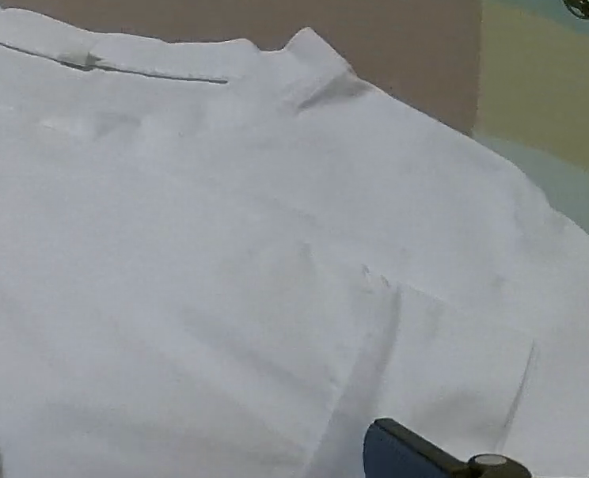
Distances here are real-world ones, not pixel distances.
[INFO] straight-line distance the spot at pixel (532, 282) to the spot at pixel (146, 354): 12.5 cm
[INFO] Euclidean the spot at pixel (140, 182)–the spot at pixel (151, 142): 1.9 cm
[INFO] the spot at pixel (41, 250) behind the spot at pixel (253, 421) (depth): 2.2 cm
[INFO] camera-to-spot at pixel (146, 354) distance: 15.0 cm
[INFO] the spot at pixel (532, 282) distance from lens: 18.4 cm
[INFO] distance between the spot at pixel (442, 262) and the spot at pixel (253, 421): 7.9 cm
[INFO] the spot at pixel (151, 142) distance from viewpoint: 19.7 cm
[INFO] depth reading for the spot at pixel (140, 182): 18.5 cm
